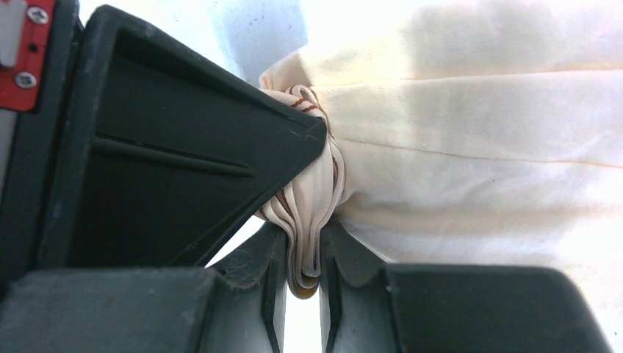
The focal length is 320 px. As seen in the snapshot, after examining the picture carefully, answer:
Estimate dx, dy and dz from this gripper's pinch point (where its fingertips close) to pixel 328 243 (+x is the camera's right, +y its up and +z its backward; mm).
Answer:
(9, -3, 46)

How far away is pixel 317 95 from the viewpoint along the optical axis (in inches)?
4.58

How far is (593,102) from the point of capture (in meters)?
0.079

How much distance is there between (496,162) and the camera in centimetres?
9.7

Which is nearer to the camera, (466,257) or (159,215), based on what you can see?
(159,215)

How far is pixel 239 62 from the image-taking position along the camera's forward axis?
5.34 inches

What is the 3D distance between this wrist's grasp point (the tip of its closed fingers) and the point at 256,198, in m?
0.052

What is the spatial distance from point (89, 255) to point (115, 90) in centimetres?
3.6

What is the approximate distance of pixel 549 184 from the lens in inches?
3.66

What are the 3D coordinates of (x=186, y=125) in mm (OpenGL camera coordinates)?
(-31, 13, -80)

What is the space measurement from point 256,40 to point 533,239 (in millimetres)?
121

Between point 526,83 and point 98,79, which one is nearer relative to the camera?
point 98,79

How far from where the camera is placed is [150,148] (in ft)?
0.241

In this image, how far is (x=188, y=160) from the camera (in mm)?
82

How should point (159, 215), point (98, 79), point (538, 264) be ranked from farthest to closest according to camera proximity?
point (538, 264) > point (159, 215) > point (98, 79)

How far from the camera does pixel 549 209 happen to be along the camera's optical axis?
0.096 metres

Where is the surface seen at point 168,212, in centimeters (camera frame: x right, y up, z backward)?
(-3.6, -0.9, -8.2)

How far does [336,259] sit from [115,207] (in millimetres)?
56

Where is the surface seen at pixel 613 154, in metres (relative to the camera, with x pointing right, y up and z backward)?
(0.079, 0.006, -0.082)

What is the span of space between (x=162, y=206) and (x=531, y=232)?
0.112 m

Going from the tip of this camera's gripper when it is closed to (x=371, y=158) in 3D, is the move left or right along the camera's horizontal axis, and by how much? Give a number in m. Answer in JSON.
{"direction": "right", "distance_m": 0.025}

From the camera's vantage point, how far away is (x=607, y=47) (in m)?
0.073

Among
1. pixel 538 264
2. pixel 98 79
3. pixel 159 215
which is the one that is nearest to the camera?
pixel 98 79

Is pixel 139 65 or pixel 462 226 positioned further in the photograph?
pixel 462 226

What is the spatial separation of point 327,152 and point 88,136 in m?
0.079

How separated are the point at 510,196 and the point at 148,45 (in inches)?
4.23
